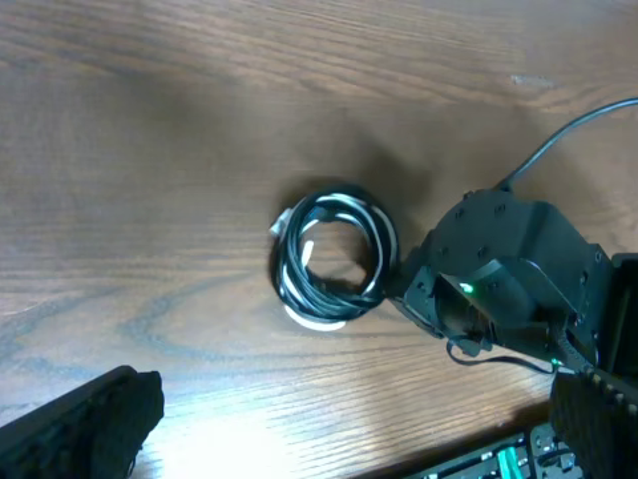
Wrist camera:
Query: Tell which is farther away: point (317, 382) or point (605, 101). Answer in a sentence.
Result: The more distant is point (605, 101).
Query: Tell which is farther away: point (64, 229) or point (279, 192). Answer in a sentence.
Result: The more distant is point (279, 192).
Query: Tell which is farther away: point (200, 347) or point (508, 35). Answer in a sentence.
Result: The more distant is point (508, 35).
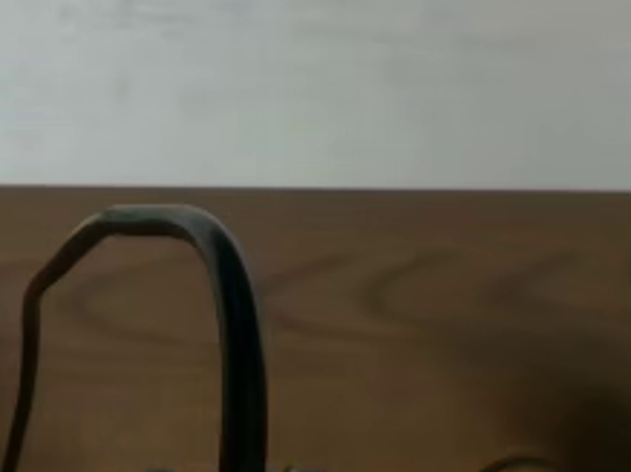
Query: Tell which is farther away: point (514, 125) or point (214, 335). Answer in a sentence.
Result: The more distant is point (514, 125).
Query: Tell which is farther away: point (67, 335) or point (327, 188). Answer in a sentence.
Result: The more distant is point (327, 188).
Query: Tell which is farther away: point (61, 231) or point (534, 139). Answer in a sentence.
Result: The more distant is point (534, 139).
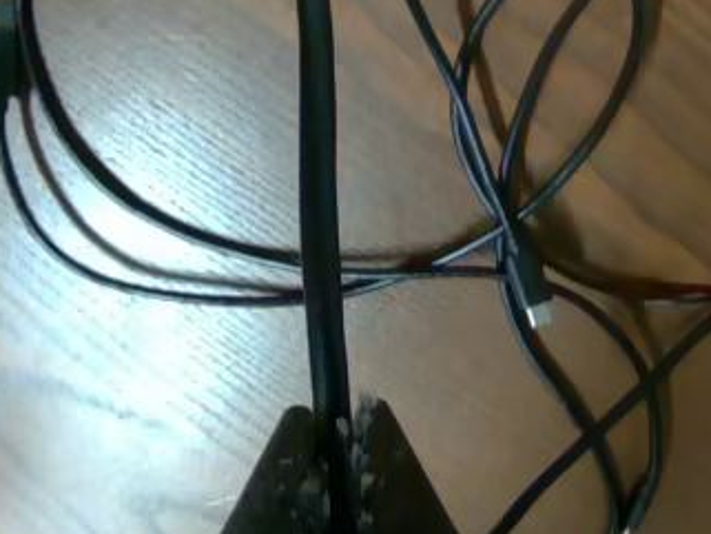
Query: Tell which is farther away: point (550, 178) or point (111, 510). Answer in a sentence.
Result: The more distant is point (111, 510).
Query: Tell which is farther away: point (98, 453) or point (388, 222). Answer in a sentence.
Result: The more distant is point (98, 453).
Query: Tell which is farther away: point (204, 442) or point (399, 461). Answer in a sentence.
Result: The more distant is point (204, 442).
